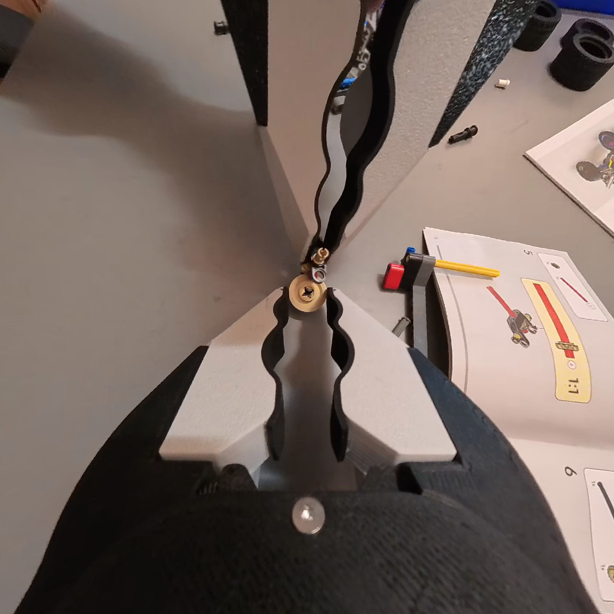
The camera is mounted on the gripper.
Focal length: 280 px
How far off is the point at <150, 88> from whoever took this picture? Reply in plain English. It's about 21.2 centimeters away.
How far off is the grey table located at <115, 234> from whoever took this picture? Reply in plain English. It's about 16.7 centimeters away.
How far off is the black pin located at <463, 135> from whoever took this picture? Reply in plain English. It's about 22.3 centimeters away.
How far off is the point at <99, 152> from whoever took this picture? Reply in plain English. It's about 18.7 centimeters away.
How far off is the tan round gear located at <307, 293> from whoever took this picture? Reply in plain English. It's about 15.4 centimeters away.
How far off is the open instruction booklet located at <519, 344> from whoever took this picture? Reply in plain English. It's about 14.6 centimeters away.
